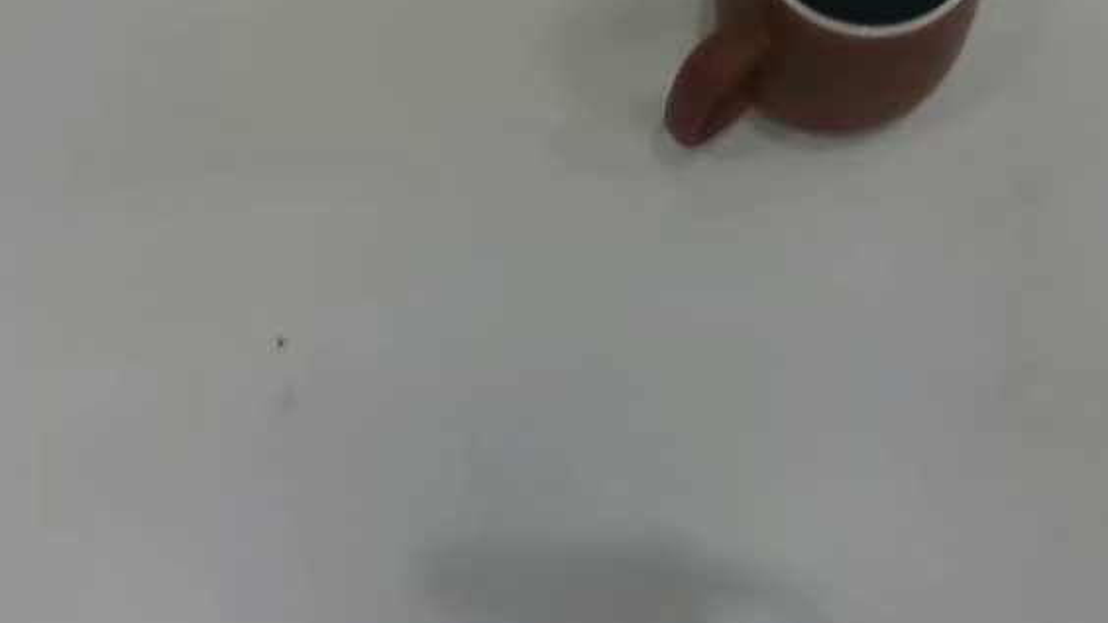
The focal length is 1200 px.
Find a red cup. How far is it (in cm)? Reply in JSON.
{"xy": [833, 61], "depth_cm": 40.5}
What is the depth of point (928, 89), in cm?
44.0
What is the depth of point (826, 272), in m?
0.464
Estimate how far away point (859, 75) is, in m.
0.412
